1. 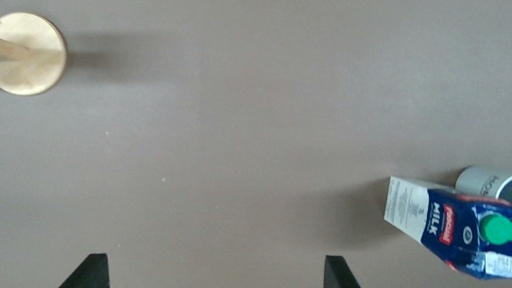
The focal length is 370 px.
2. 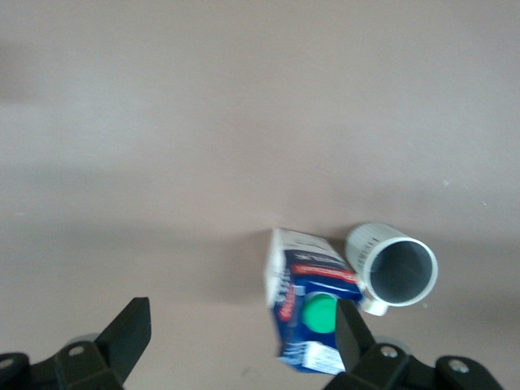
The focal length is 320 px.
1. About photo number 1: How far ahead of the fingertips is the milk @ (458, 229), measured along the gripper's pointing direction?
24.4 cm
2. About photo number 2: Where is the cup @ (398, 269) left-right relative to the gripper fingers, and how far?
19.5 cm right
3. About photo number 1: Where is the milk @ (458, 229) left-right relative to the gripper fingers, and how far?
25.9 cm right
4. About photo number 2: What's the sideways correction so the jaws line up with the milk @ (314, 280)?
5.3 cm right
